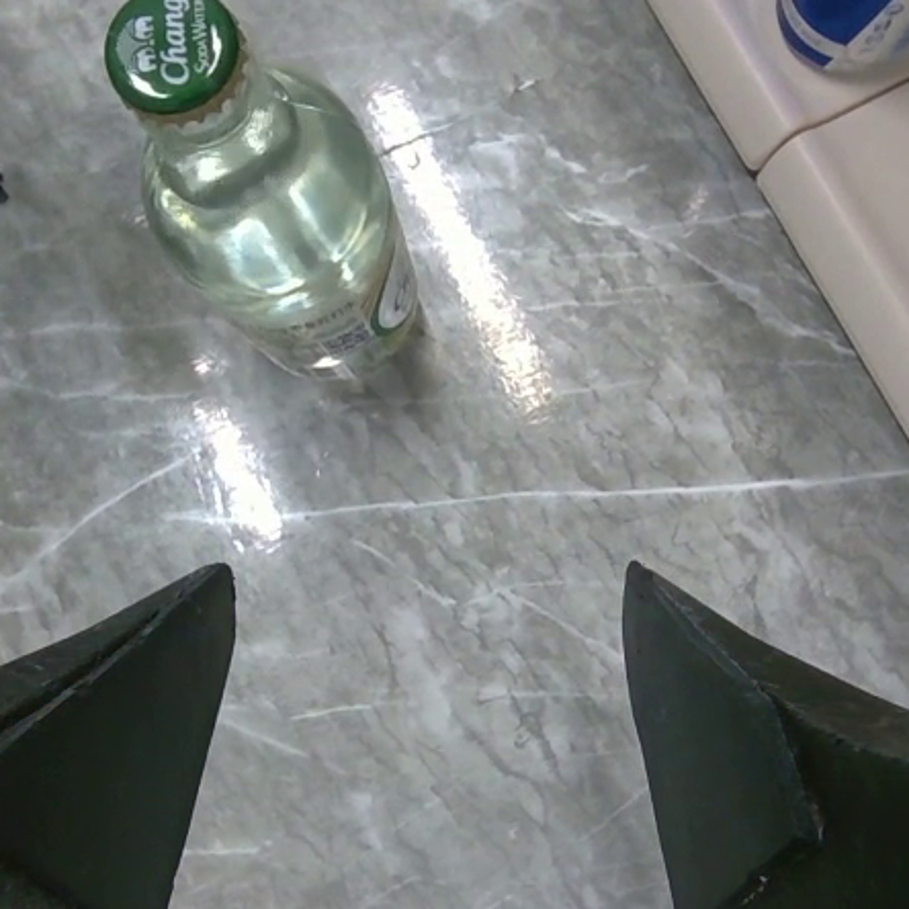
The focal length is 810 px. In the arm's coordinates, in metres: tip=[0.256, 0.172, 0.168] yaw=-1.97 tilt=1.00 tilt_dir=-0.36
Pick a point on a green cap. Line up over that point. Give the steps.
Green cap: at (170, 50)
Where the gripper would land: (471, 587)
Gap right in the picture ≈ -0.048 m
Gap up in the picture ≈ 0.103 m
Picture right, in the arm's axes = (cos(yaw), sin(yaw)) = (cos(-1.97), sin(-1.97)) = (-0.389, -0.921)
Picture up, in the arm's axes = (-sin(yaw), cos(yaw)) = (0.921, -0.389)
Move = gap right * picture right + gap up * picture up = -0.048 * (-0.389, -0.921) + 0.103 * (0.921, -0.389) = (0.114, 0.004) m
New position = tip + move = (0.256, 0.172) + (0.114, 0.004) = (0.370, 0.176) m
Distance to move = sqrt(0.114^2 + 0.004^2) = 0.114 m
Lined up already (within 0.02 m)? 0.114 >= 0.02, so no
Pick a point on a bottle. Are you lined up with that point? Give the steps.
Bottle: at (269, 205)
Where the gripper would land: (471, 587)
Gap right in the picture ≈ -0.040 m
Gap up in the picture ≈ 0.090 m
Picture right, in the arm's axes = (cos(yaw), sin(yaw)) = (cos(-1.97), sin(-1.97)) = (-0.389, -0.921)
Picture up, in the arm's axes = (-sin(yaw), cos(yaw)) = (0.921, -0.389)
Move = gap right * picture right + gap up * picture up = -0.040 * (-0.389, -0.921) + 0.090 * (0.921, -0.389) = (0.098, 0.002) m
New position = tip + move = (0.256, 0.172) + (0.098, 0.002) = (0.354, 0.174) m
Distance to move = sqrt(0.098^2 + 0.002^2) = 0.098 m
Lined up (within 0.02 m)? 0.098 >= 0.02, so no
